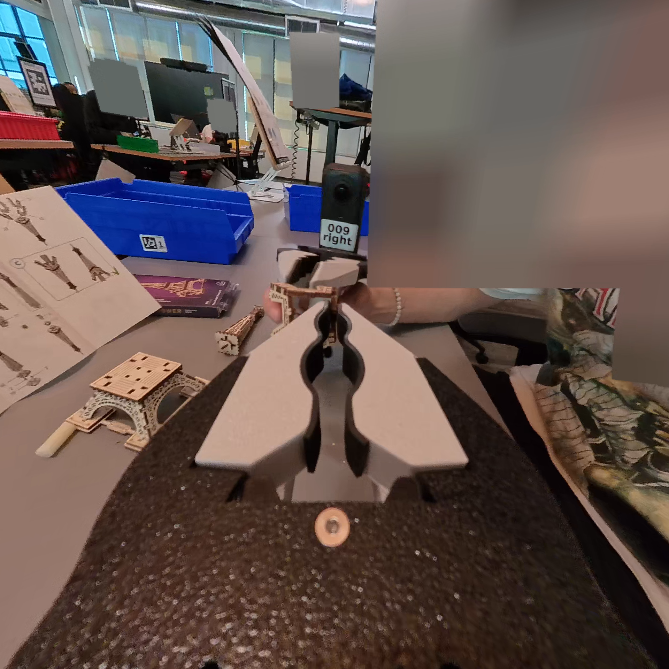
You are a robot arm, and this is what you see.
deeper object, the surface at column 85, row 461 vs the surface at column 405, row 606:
the surface at column 85, row 461
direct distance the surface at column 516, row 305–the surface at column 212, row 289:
52.3 centimetres
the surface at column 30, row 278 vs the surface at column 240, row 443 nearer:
the surface at column 240, row 443
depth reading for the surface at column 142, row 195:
63.0 centimetres
